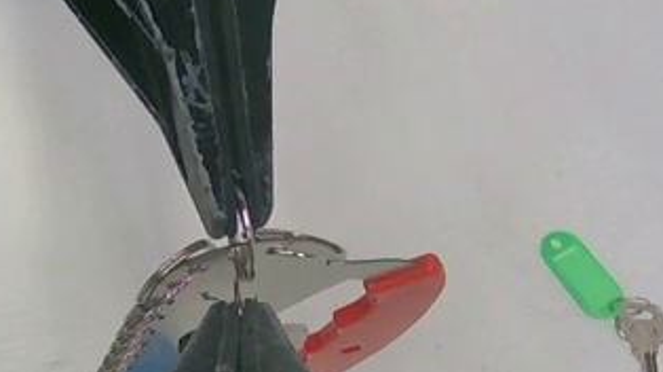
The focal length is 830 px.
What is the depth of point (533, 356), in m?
0.372
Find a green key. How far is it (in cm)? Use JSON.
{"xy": [571, 261], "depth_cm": 39.2}
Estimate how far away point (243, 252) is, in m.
0.171
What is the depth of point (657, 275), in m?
0.399
